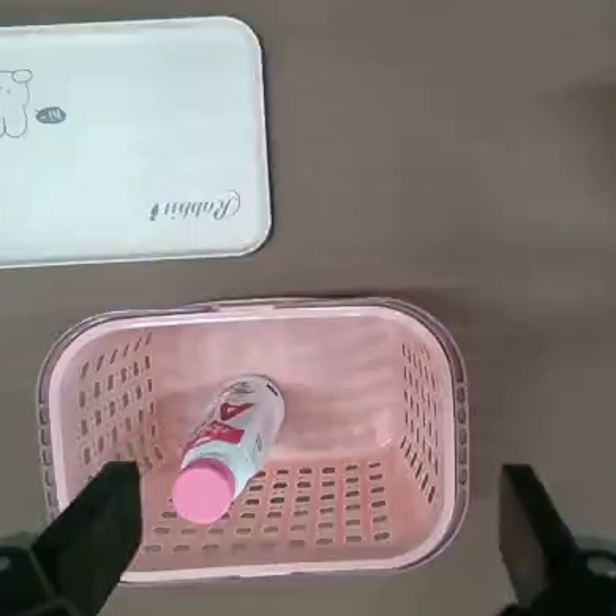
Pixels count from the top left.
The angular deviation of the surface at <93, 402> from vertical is 5°.
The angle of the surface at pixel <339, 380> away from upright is 89°.
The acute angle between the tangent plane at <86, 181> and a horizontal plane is 0°.
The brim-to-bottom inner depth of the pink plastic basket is 172 mm.
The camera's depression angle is 82°.
